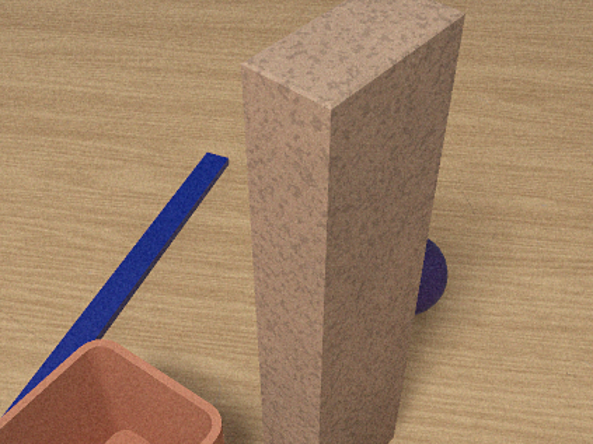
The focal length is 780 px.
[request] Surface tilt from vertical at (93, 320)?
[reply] 90°
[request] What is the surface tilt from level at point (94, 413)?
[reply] 90°
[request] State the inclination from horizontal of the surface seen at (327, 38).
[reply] 0°
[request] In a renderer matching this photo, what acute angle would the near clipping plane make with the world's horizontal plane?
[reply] 45°
